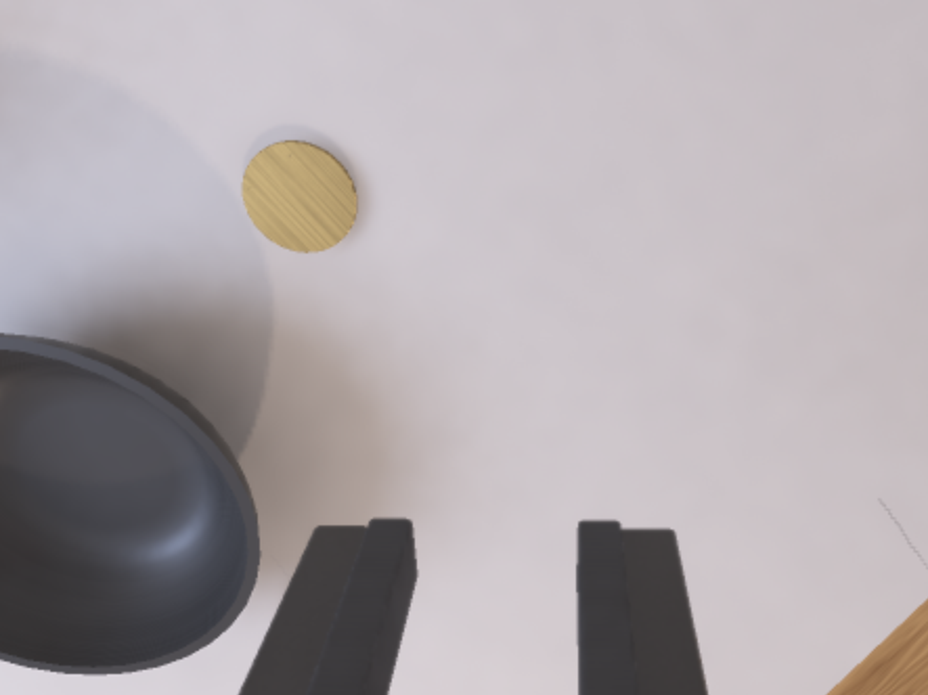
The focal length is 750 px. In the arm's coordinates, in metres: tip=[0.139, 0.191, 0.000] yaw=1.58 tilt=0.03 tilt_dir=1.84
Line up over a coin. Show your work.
Coin: at (300, 195)
Spot straight below the gripper: (511, 343)
Gap right in the picture ≈ -0.048 m
Gap up in the picture ≈ 0.038 m
Picture right, in the arm's axes = (cos(yaw), sin(yaw)) = (cos(1.58), sin(1.58)) = (-0.009, 1.000)
Picture up, in the arm's axes = (-sin(yaw), cos(yaw)) = (-1.000, -0.009)
Move = gap right · picture right + gap up · picture up = -0.048 · (-0.009, 1.000) + 0.038 · (-1.000, -0.009) = (-0.038, -0.048) m
New position = tip + move = (0.139, 0.191) + (-0.038, -0.048) = (0.101, 0.143) m
Distance to move = √((-0.038)² + (-0.048)²) = 0.061 m
Lined up before the move (within 0.02 m)? 0.061 ≥ 0.02, so no
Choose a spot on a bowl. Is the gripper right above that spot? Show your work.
Bowl: at (38, 503)
Spot straight below the gripper: (511, 343)
Gap right in the picture ≈ -0.130 m
Gap up in the picture ≈ -0.047 m
Picture right, in the arm's axes = (cos(yaw), sin(yaw)) = (cos(1.58), sin(1.58)) = (-0.009, 1.000)
Picture up, in the arm's axes = (-sin(yaw), cos(yaw)) = (-1.000, -0.009)
Move = gap right · picture right + gap up · picture up = -0.130 · (-0.009, 1.000) + (-0.047) · (-1.000, -0.009) = (0.048, -0.130) m
New position = tip + move = (0.139, 0.191) + (0.048, -0.130) = (0.187, 0.061) m
Distance to move = √(0.048² + (-0.130)²) = 0.139 m
Lined up (within 0.02 m)? 0.139 ≥ 0.02, so no
